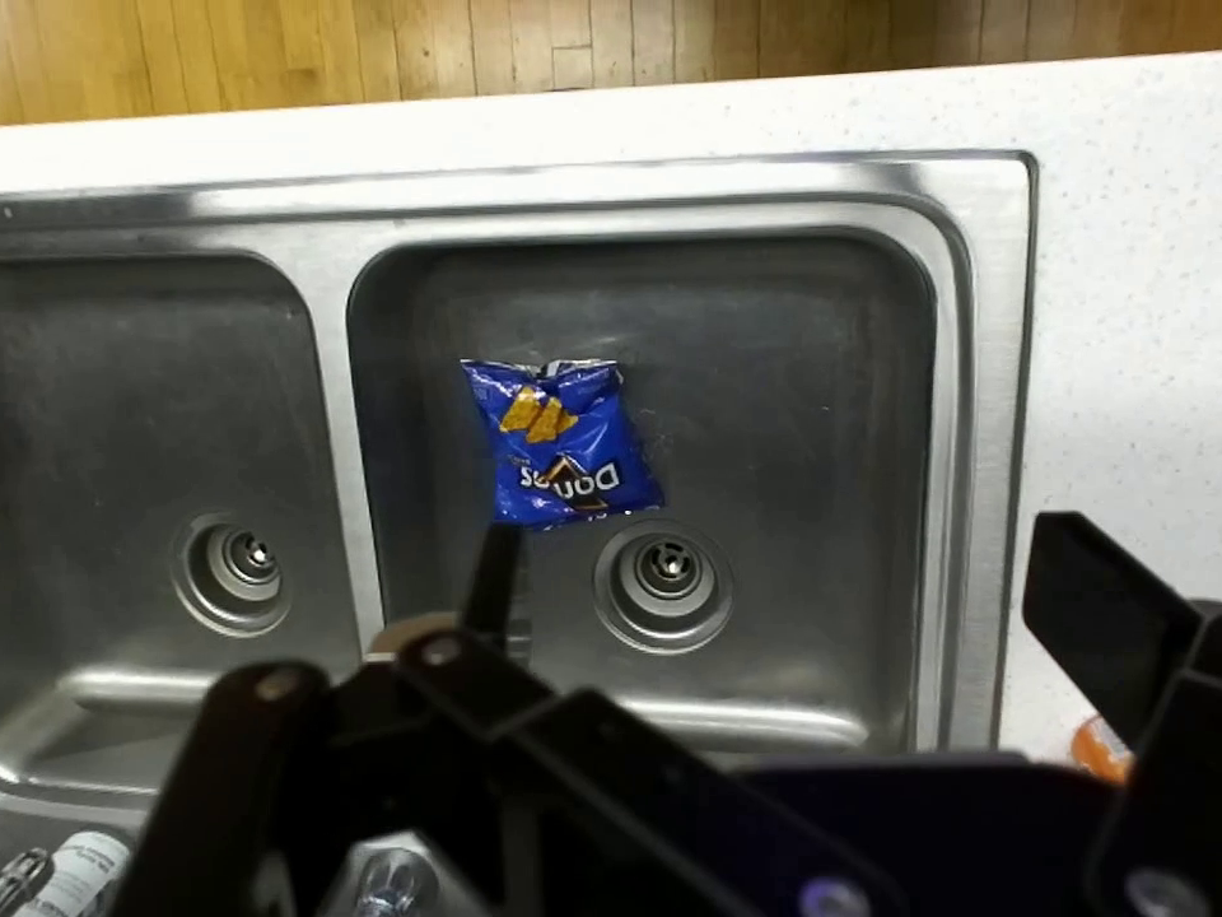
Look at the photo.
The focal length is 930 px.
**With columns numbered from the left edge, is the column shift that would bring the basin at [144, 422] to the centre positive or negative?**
positive

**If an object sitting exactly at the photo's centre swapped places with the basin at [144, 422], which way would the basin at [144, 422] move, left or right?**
right

